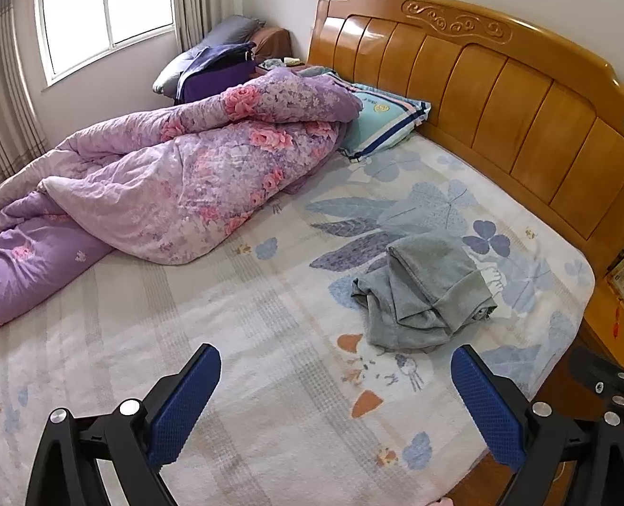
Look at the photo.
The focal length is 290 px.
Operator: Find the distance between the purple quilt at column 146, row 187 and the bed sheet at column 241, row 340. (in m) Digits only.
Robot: 0.48
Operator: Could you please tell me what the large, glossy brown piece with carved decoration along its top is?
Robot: It is the wooden headboard of the bed.
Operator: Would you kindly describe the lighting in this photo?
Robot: Bright, soft daylight
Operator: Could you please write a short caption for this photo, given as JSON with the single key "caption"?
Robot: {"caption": "Two robot gripper arms over a bed with a floral quilt and a folded grey garment"}
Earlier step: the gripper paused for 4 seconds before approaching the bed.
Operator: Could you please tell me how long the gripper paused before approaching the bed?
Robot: 4 seconds
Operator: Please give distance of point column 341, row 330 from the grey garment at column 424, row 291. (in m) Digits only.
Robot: 0.18
